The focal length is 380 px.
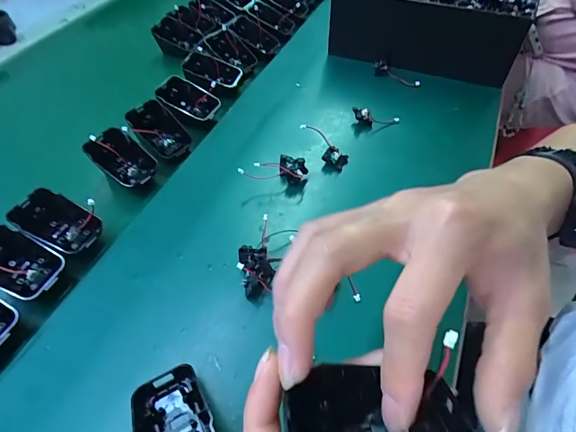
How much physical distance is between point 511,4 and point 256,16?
0.340m

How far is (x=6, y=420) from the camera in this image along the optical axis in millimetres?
258

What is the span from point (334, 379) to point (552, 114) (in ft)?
2.783

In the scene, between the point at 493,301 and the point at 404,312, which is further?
the point at 493,301

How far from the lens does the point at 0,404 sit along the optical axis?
26.5 cm

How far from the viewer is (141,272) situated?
332 millimetres

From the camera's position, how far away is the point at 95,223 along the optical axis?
344mm

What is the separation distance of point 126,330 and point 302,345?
0.697ft

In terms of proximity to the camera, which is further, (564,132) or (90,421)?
(564,132)

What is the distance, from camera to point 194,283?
0.317 metres

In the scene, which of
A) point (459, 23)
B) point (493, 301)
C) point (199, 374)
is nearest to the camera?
point (493, 301)

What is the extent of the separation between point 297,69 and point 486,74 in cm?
23.7

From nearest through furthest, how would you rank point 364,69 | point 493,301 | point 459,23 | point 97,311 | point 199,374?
point 493,301 → point 199,374 → point 97,311 → point 459,23 → point 364,69

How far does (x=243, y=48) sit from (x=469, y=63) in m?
0.298

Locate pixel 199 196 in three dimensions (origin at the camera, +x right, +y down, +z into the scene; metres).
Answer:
(-0.091, -0.020, 0.386)

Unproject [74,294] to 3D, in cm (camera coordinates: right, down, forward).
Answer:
(-18.6, 6.9, 32.8)

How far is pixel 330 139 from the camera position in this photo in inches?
16.57

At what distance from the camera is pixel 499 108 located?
1.459 ft

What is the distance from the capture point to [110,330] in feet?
0.989

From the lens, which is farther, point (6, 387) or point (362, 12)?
point (362, 12)

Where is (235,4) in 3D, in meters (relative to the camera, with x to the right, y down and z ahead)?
(-0.092, -0.376, 0.668)

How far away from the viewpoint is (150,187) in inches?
15.69

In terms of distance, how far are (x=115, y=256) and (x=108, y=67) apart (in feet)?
1.192
